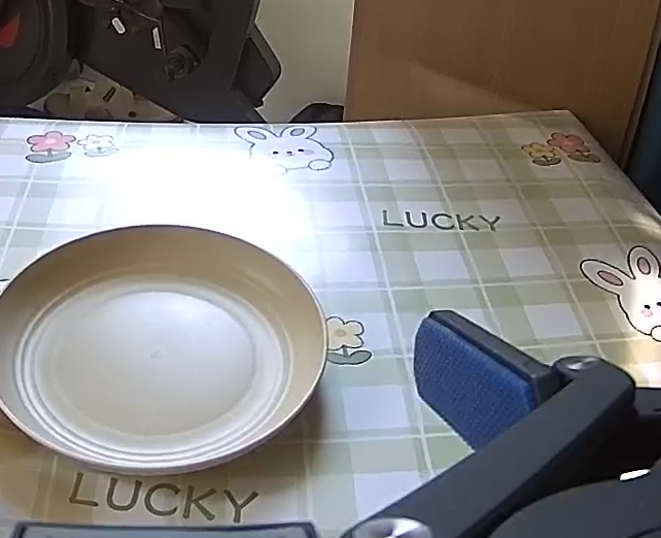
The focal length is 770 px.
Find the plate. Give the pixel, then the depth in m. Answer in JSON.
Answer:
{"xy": [152, 344], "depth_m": 0.433}

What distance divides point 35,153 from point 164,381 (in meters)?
0.270

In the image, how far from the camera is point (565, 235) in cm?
55.7

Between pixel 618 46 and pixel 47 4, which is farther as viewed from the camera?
pixel 47 4

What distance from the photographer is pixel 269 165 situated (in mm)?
598

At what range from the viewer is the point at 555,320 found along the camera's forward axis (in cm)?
48.6

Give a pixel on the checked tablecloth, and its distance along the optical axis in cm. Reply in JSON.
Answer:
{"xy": [479, 273], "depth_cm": 51.6}

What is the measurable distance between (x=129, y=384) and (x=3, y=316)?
0.083 metres

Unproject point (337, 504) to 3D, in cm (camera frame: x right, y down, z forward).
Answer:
(0.7, 11.7, 37.0)

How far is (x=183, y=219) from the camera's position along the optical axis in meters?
0.535

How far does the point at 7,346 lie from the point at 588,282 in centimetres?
37.6

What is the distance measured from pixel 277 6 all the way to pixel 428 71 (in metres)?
0.726

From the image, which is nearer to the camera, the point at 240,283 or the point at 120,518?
the point at 120,518

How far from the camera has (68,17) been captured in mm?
1246

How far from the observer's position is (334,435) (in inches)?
15.89

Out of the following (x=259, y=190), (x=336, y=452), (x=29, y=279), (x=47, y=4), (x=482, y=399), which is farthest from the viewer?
(x=47, y=4)

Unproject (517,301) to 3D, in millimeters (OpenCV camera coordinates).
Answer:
(123, 24, 498)

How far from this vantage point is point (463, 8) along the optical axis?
0.703 m

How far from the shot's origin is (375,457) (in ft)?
1.292
